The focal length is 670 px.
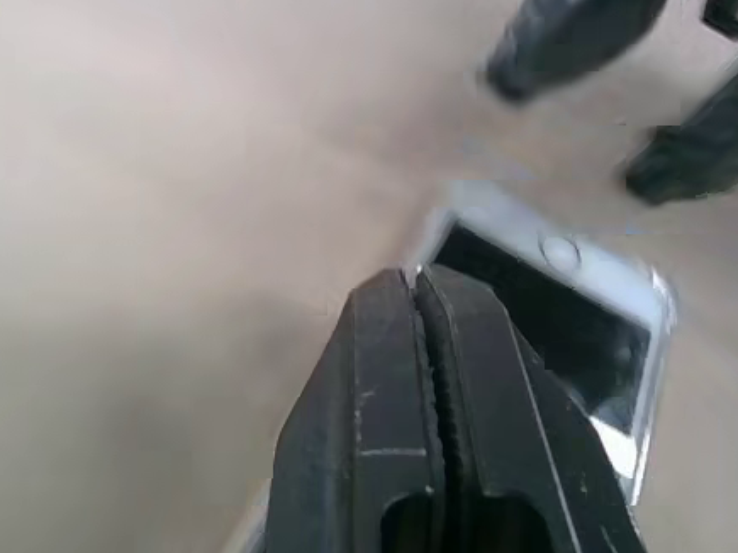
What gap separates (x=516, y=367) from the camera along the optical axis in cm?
6.9

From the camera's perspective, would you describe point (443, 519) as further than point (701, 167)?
No

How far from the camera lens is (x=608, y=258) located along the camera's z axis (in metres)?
0.141

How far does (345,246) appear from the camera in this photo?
0.428ft

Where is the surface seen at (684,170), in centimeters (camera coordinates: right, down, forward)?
(5.9, -2.0, 12.5)

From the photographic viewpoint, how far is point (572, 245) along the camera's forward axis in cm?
14.0

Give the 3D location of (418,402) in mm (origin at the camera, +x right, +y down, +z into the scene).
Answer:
(5, 12, 65)

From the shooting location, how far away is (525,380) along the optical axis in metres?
0.068

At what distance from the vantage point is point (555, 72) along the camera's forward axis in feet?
0.460

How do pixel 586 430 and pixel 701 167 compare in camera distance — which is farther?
pixel 701 167

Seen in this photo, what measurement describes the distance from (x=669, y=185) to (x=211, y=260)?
87 millimetres

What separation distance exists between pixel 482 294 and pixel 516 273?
2.26 inches

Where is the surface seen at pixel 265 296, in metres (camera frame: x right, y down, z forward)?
(-0.018, 0.003, 0.118)

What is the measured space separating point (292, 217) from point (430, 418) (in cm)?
7.5

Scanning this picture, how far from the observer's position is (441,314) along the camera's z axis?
75 millimetres

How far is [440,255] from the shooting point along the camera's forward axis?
133mm

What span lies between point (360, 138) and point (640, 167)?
5.8 centimetres

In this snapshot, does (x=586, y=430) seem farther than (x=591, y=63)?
No

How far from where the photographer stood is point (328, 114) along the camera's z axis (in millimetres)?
150
